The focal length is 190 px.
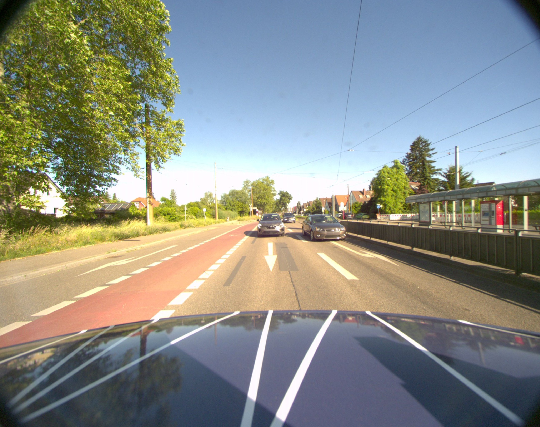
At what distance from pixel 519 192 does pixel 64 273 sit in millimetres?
20308

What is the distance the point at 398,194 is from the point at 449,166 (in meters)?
20.3

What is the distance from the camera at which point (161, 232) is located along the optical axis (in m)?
15.1

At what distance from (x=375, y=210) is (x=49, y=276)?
2011 inches

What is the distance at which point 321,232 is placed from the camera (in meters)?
10.3

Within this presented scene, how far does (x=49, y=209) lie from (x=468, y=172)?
8380 centimetres

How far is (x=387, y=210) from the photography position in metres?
40.0

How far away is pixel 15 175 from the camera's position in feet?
22.9

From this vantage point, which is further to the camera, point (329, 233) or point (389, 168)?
point (389, 168)

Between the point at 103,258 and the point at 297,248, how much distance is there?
7.98 metres

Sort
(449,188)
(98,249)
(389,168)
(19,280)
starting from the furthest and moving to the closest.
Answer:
(449,188), (389,168), (98,249), (19,280)

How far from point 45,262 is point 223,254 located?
6.21 m

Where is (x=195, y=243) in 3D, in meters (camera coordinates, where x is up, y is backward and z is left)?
(-1.68, -11.28, 4.51)

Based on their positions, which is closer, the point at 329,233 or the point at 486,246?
the point at 486,246

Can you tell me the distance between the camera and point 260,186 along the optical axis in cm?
7781

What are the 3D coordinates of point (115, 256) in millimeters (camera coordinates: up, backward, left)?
(-1737, -8058, 6621)

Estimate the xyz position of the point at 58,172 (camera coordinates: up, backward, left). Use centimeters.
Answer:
(311, -1364, 1529)

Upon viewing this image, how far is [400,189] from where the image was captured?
3945 cm

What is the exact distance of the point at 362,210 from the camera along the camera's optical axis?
5002 centimetres

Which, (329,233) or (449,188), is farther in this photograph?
(449,188)

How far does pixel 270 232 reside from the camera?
12074 millimetres

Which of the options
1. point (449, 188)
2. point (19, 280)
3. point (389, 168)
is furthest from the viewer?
point (449, 188)

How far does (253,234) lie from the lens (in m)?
15.8
